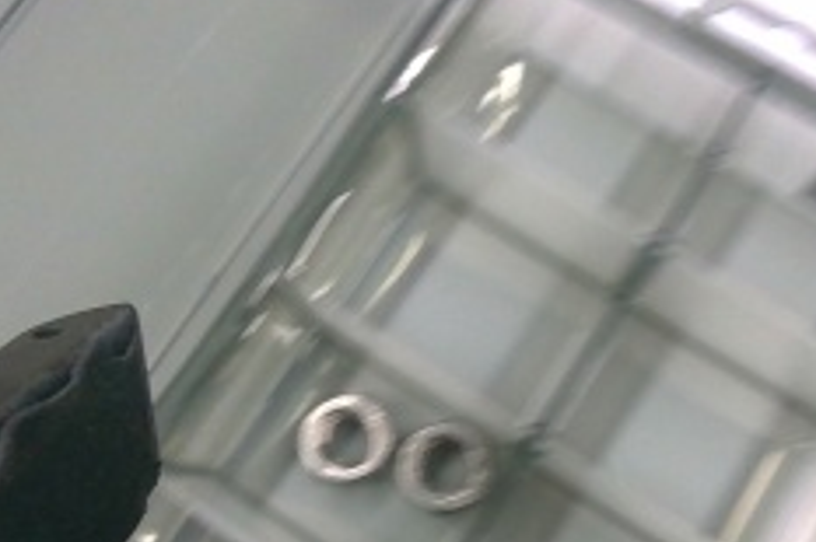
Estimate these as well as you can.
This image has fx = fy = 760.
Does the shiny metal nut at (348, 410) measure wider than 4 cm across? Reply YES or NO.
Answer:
NO
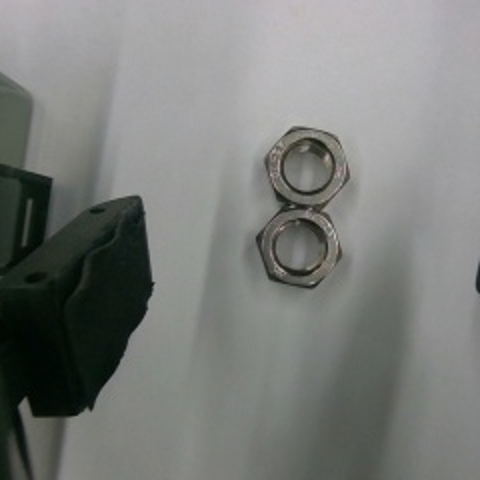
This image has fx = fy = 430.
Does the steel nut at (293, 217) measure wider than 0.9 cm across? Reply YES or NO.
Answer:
YES
